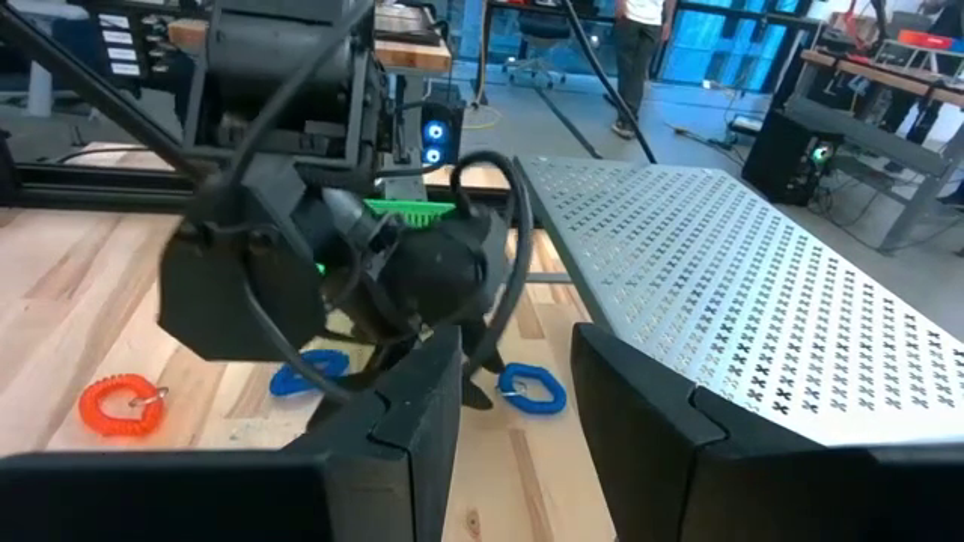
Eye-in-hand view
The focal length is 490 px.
Prompt: What is the depth gap between the gripper fingertips and the orange coil, along the approach direction only? In cm, please.
Response: 16.1 cm

Prompt: what sideways move puts the gripper in line with the orange coil? In cm, please.
Response: left: 24.7 cm

Prompt: Quick one: in the hand's frame, is the orange coil up or down from the tool line, and how far? In cm, please.
Response: down: 14.8 cm

